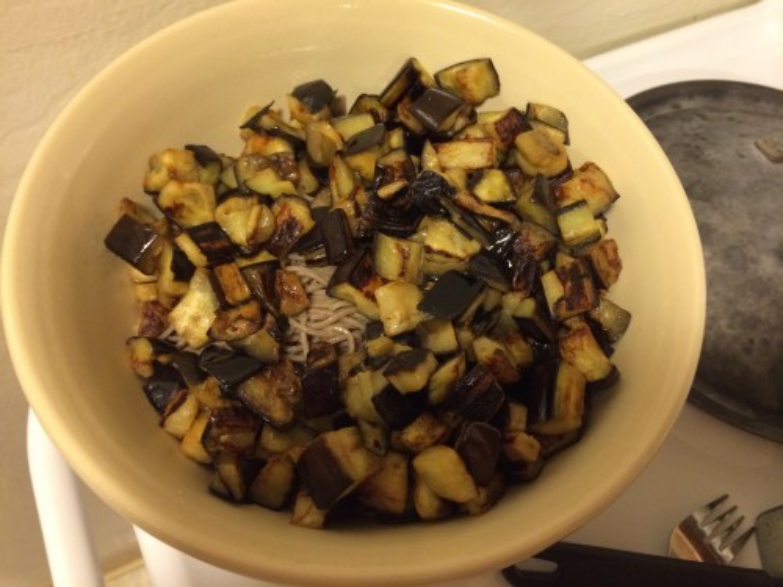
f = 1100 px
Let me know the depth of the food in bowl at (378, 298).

roughly 51.3 cm

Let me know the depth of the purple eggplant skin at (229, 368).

roughly 49.9 cm

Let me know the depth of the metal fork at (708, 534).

roughly 52.8 cm

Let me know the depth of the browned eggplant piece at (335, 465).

roughly 46.6 cm

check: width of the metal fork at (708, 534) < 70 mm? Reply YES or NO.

YES

